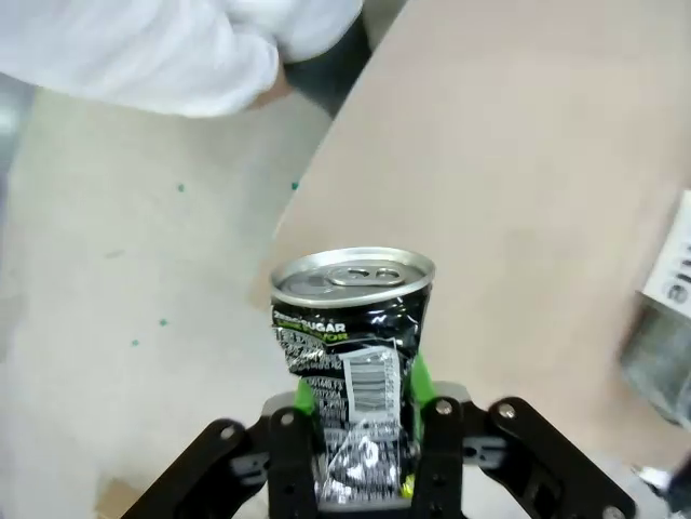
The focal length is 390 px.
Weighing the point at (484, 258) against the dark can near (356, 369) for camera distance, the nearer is the dark can near (356, 369).
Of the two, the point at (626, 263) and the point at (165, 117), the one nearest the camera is the point at (626, 263).
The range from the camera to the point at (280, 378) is 121 centimetres.
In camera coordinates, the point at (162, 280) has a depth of 113 centimetres.
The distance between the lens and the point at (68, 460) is 127 centimetres.
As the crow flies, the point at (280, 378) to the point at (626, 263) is 110 centimetres.
